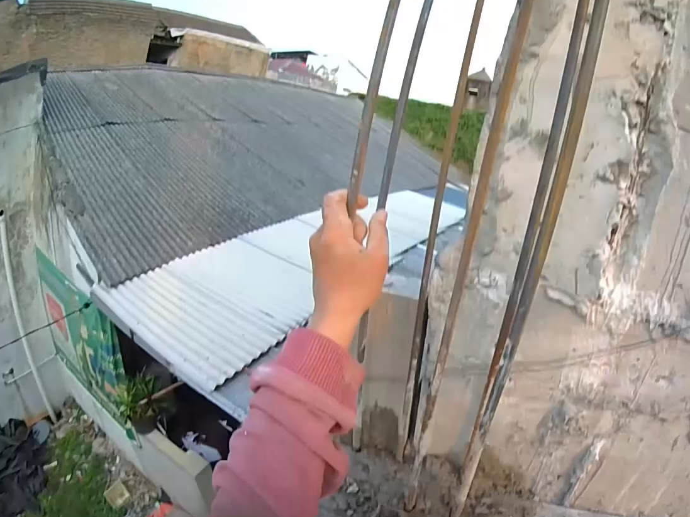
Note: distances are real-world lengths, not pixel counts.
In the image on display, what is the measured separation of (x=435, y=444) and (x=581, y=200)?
0.387 meters

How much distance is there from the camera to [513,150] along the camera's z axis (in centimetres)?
35.4

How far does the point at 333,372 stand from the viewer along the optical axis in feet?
1.034

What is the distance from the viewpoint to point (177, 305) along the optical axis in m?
2.569

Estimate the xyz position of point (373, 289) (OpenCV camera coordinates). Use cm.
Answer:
(2.6, 2.8, 34.9)

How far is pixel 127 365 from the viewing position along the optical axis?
296.1 cm

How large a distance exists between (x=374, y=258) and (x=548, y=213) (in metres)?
0.158

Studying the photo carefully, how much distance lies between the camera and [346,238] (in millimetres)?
342

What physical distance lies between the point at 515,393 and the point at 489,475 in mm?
161

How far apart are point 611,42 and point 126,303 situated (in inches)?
111.47

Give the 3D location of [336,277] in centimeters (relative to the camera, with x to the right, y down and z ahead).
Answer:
(-0.7, 1.6, 33.3)

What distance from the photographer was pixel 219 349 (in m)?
2.248

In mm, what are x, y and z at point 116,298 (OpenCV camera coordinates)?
(-1691, 219, 2428)

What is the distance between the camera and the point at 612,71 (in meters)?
0.277

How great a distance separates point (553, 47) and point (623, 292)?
27.1 centimetres

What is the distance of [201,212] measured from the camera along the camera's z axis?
149.49 inches

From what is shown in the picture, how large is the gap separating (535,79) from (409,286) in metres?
0.287

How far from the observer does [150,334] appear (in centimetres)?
213.8
